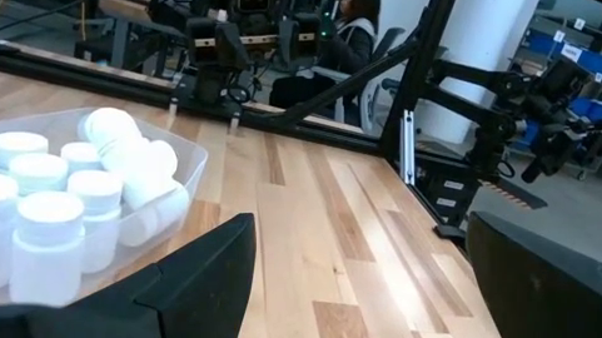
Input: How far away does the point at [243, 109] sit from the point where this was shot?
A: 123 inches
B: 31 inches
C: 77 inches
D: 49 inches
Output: B: 31 inches
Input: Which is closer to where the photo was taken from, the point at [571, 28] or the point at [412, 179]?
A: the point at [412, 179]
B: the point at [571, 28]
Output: A: the point at [412, 179]
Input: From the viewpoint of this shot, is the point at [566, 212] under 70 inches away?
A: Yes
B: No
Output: B: No
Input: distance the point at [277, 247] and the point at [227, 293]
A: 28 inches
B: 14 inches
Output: B: 14 inches
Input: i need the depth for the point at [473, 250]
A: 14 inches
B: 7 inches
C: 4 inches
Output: C: 4 inches
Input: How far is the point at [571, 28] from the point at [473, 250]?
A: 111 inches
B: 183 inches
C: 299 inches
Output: B: 183 inches
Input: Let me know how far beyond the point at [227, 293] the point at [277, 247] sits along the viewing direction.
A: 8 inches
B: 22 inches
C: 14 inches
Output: C: 14 inches
